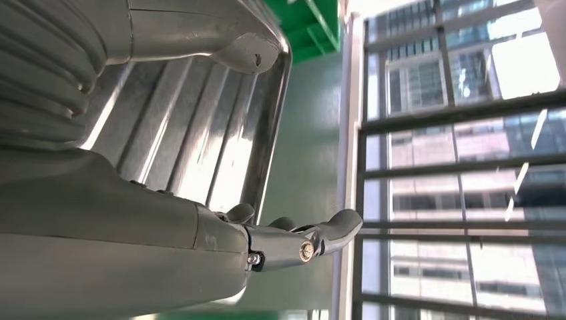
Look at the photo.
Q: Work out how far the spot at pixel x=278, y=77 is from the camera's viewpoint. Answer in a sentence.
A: From the lens, the spot at pixel x=278, y=77 is about 36.8 centimeters away.
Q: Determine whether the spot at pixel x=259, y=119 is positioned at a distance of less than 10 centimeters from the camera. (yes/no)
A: No.
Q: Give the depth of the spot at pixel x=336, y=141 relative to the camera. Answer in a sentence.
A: In camera coordinates, the spot at pixel x=336, y=141 has a depth of 78.1 centimeters.
